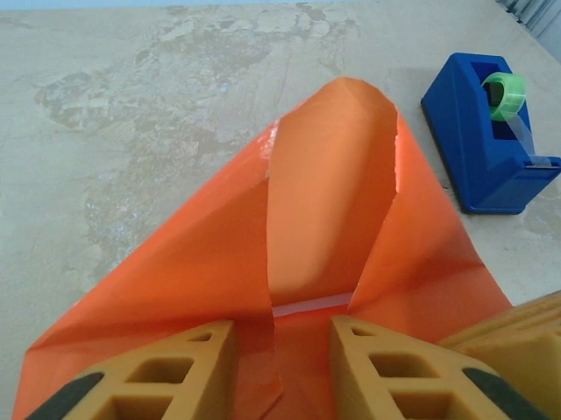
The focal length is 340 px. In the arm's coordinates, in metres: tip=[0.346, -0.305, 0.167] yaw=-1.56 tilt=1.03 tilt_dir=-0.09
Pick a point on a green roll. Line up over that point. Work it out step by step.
Green roll: pixel (509, 100)
Going straight down, the gripper lands at: (276, 336)
Gap right in the image ≈ 0.219 m
Gap up in the image ≈ 0.223 m
Image right, in the arm's axes = (cos(yaw), sin(yaw)) = (cos(-1.56), sin(-1.56)) = (0.011, -1.000)
Image up, in the arm's axes = (-sin(yaw), cos(yaw)) = (1.000, 0.011)
Move = gap right × image right + gap up × image up = 0.219 × (0.011, -1.000) + 0.223 × (1.000, 0.011) = (0.225, -0.217) m
New position = tip + move = (0.346, -0.305) + (0.225, -0.217) = (0.571, -0.522) m
Distance to move = √(0.225² + (-0.217)²) = 0.313 m
Lined up already (within 0.02 m)? 0.313 ≥ 0.02, so no
